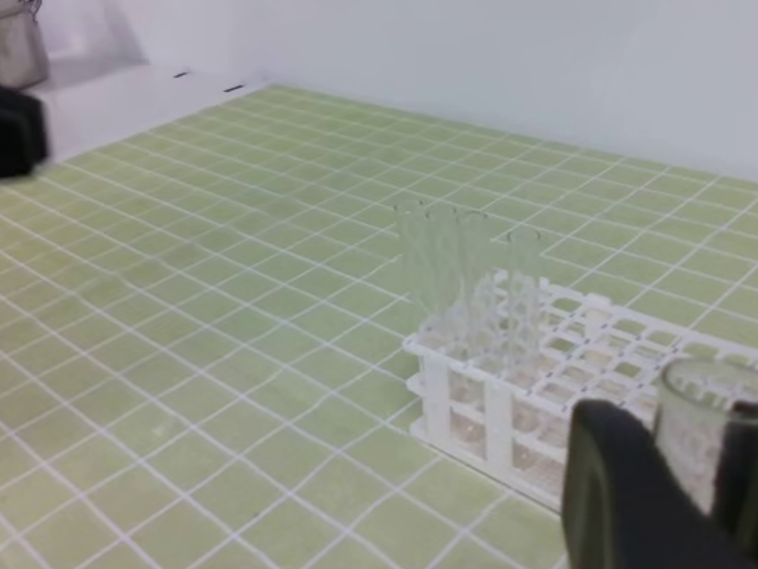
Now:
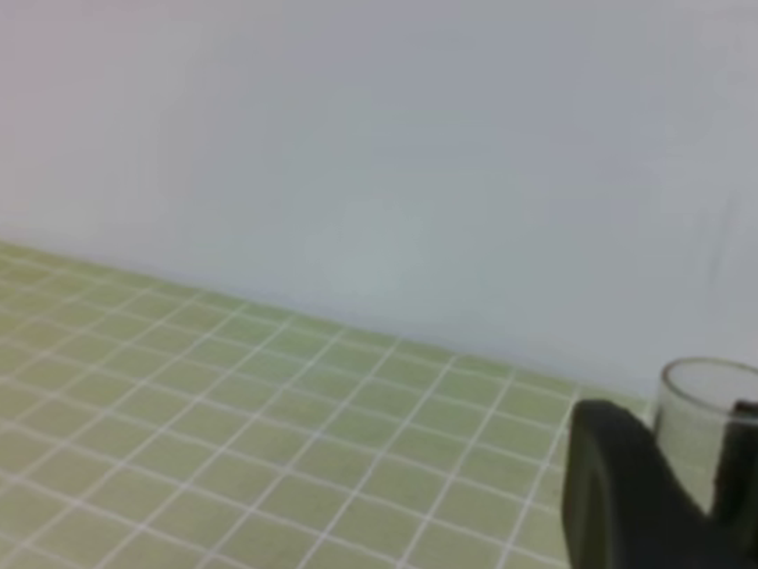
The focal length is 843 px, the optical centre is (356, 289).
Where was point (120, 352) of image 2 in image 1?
[446, 168]
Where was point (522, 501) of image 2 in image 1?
[755, 262]
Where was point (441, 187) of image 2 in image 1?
[715, 28]
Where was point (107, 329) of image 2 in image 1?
[437, 154]
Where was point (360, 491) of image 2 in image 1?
[623, 250]
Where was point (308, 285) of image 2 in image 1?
[595, 124]
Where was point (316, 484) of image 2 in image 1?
[589, 245]
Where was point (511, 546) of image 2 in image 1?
[739, 285]
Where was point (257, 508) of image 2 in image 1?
[544, 254]
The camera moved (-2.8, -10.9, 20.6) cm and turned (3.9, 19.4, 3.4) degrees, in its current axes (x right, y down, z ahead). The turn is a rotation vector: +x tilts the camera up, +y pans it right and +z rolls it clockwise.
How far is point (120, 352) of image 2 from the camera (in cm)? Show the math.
In image 1: (446, 168)
Lens distortion: small
With the camera's turn undone = (446, 168) rotated by (-3.9, -19.4, -3.4) degrees = (151, 228)
Parallax in y = 228 - 352 = -124 px
Pixels from centre = 228 - 289 = -61 px
Depth = (focal length * move down - pixels from centre * move ahead) / parallax = (843 * (-10.9) - (-61) * 20.6) / (-124) = (-9188.7 - (-1256.6)) / (-124) = -7932.1 / (-124) = 64.0 cm
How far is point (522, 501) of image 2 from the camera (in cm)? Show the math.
In image 1: (755, 262)
Lens distortion: small
With the camera's turn undone = (755, 262) rotated by (-3.9, -19.4, -3.4) degrees = (443, 306)
Parallax in y = 306 - 501 = -195 px
Pixels from centre = 306 - 289 = 17 px
Depth = (focal length * move down - pixels from centre * move ahead) / parallax = (843 * (-10.9) - 17 * 20.6) / (-195) = (-9188.7 - 350.2) / (-195) = -9538.9 / (-195) = 48.9 cm
